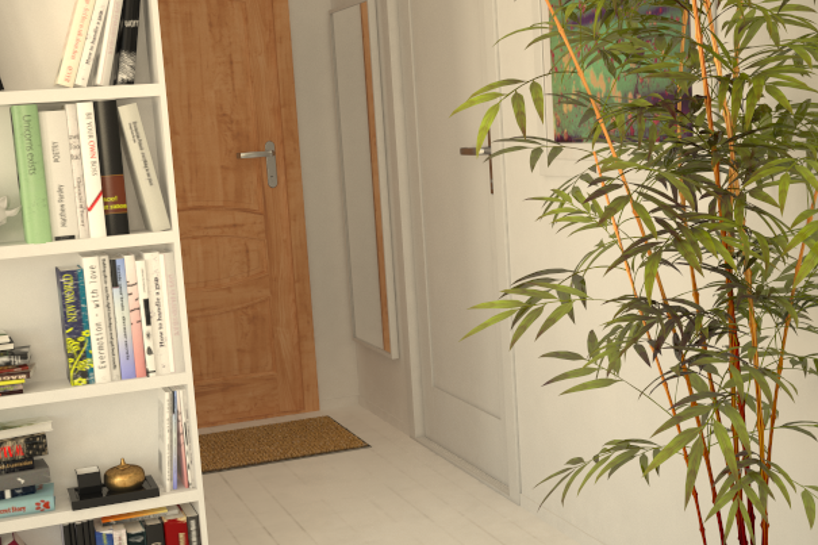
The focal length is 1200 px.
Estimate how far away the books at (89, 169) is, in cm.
297.2
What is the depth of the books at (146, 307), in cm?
304.6
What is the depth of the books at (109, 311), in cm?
303.9
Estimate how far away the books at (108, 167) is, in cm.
298.3
